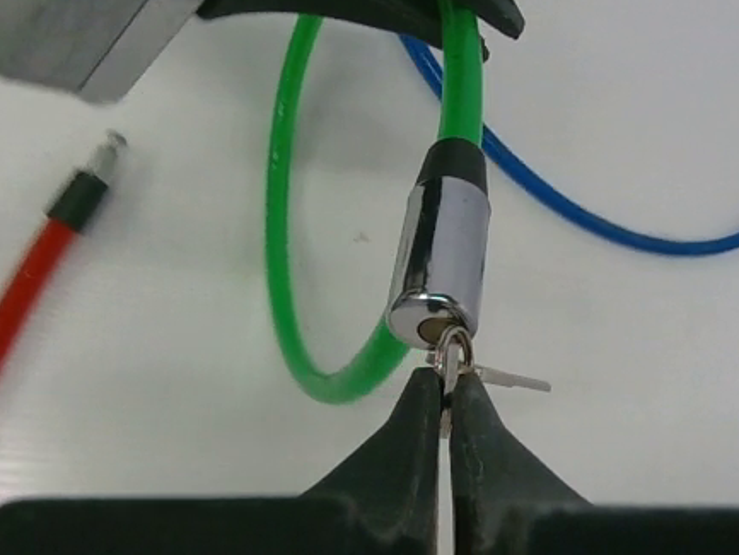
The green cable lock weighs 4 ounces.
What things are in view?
A green cable with a chrome lock and keys, a red cable with a metal tip, a blue cable, and dark gripper jaws on a white surface.
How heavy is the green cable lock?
4 ounces
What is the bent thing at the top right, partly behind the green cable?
a blue cable
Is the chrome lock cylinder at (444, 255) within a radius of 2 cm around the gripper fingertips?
No
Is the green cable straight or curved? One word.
Curved
